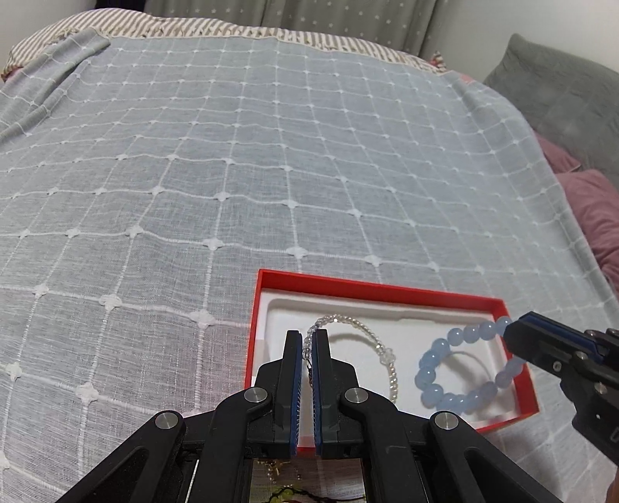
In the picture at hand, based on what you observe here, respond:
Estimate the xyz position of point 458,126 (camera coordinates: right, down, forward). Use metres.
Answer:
(0.334, -0.295, 0.506)

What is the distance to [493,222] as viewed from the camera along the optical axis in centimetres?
35.2

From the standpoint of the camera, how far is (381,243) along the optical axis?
0.862 feet

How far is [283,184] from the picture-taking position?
286 mm

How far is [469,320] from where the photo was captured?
0.545 feet

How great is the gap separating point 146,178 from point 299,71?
41.4 centimetres

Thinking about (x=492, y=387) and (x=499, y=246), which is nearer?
(x=492, y=387)

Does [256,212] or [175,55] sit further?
[175,55]

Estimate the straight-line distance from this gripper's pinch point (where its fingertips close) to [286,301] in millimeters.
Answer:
25

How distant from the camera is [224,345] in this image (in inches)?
6.38

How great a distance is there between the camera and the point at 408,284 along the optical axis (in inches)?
9.22

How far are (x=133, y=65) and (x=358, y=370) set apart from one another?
65.6 cm

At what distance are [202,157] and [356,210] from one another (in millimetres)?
183

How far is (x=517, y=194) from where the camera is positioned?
1.427 feet

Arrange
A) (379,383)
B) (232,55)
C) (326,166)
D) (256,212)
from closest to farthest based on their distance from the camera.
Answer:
(379,383), (256,212), (326,166), (232,55)

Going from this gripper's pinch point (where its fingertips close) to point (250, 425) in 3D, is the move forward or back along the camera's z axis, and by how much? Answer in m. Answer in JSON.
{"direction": "back", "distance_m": 0.063}

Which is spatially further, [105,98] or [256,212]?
[105,98]

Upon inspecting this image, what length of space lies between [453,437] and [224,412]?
6.4 centimetres

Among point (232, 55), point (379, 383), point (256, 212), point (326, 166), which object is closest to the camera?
point (379, 383)

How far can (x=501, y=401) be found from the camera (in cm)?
13.0

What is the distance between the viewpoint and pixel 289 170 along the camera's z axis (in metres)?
0.306

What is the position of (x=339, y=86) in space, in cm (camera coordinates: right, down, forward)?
(6.2, -35.1, 48.6)

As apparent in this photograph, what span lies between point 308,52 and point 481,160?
45.0 cm

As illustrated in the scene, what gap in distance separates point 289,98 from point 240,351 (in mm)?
444

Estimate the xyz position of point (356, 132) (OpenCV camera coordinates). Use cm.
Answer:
(7.9, -21.2, 43.0)

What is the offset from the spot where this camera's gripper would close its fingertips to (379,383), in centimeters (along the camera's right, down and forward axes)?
(3.8, 3.1, 0.2)

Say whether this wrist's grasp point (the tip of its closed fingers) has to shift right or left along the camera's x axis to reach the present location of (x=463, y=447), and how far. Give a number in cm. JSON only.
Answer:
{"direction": "right", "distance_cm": 4.1}
